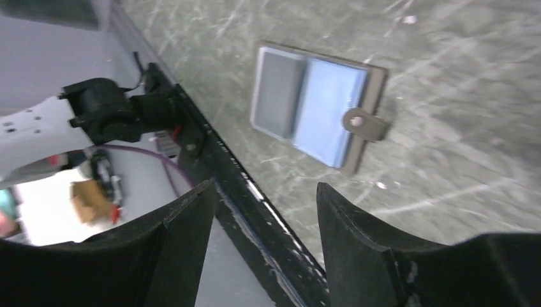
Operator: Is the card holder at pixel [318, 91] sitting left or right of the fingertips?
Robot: Right.
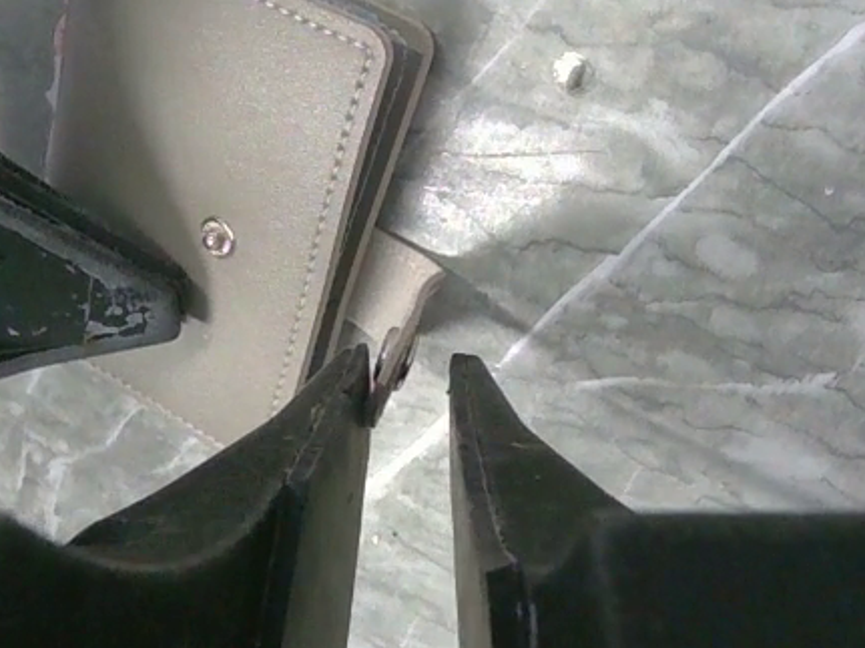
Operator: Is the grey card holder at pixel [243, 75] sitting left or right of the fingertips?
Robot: Left.
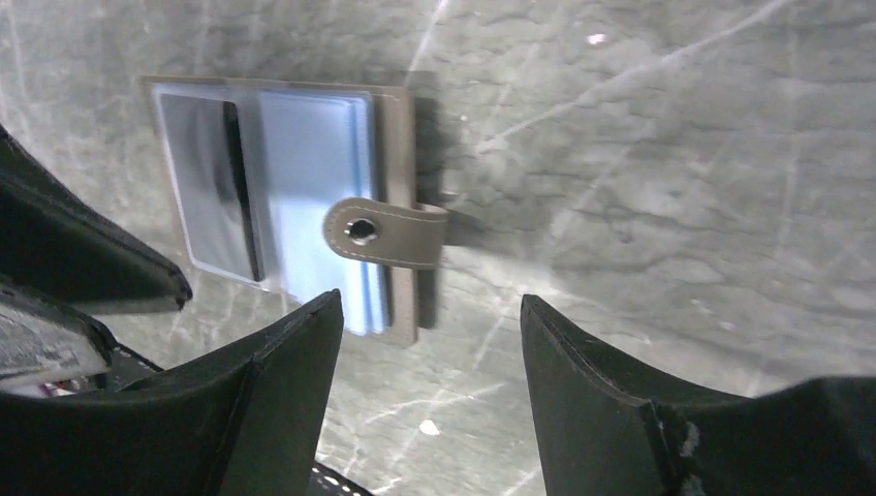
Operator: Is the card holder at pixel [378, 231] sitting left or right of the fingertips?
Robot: Left.
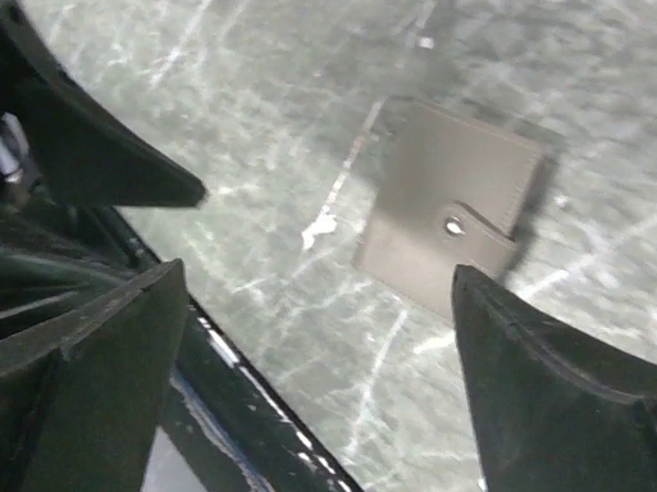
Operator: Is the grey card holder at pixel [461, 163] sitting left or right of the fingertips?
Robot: Right.
